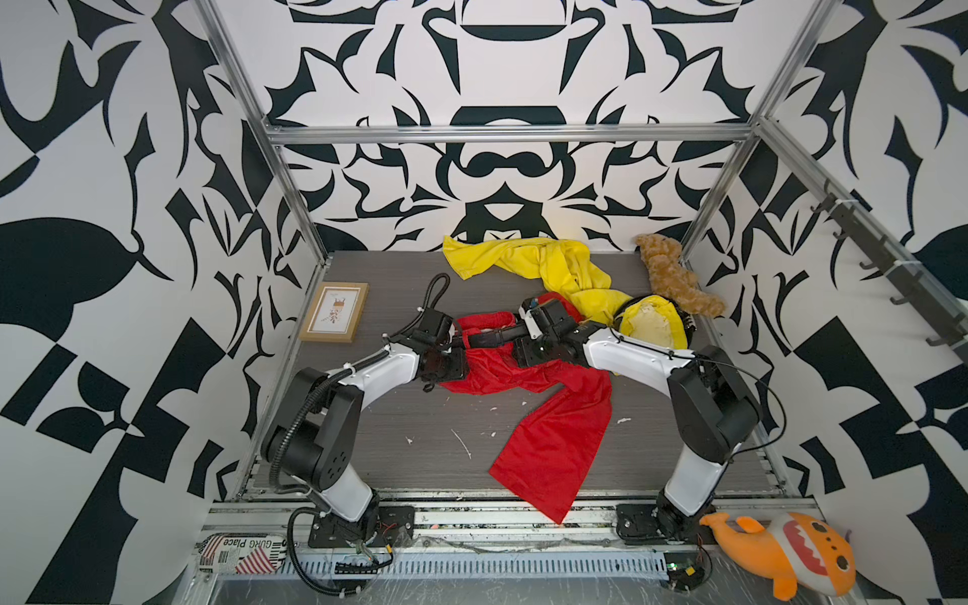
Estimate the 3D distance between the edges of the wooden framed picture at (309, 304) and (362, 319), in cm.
15.9
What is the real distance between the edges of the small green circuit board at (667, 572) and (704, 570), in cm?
6.6
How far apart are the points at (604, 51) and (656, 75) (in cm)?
13.7
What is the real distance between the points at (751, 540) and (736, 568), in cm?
6.3
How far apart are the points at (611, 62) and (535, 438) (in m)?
0.845
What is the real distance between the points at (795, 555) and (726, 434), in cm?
39.4
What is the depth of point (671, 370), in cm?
51.9
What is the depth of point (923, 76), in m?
0.588
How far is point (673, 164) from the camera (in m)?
1.032
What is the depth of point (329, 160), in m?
1.006
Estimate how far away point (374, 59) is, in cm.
82.2
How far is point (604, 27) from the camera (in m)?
0.780
